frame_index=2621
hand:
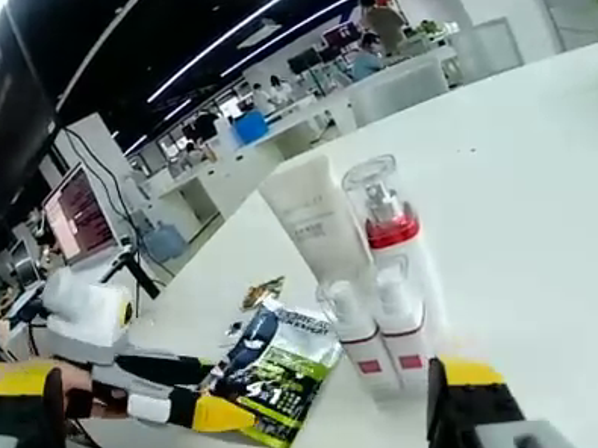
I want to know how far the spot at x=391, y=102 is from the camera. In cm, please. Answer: 114.6 cm
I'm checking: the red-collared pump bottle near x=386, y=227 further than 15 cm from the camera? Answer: Yes
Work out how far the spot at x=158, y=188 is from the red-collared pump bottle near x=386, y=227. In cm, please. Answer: 386.6 cm
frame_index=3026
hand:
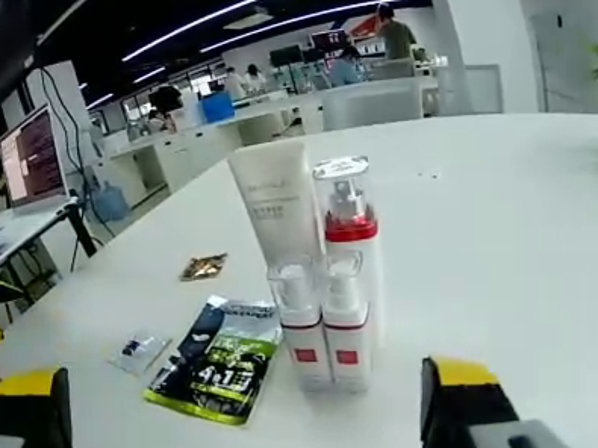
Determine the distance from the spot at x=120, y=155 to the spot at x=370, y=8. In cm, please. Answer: 478.5 cm
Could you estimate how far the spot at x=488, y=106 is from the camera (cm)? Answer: 153.9 cm
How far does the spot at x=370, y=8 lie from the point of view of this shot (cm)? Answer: 462.0 cm
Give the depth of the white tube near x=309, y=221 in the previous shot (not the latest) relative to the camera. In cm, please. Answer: 22.3 cm
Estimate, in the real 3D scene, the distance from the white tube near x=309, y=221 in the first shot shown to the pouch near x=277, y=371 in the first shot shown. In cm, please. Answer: 14.7 cm
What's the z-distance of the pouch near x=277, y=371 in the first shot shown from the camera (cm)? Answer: 27.1 cm
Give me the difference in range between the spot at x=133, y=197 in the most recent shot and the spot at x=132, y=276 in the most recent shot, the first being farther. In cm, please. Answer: 297.0 cm
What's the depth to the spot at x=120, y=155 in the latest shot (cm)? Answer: 304.1 cm
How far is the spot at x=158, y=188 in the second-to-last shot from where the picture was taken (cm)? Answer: 361.1 cm
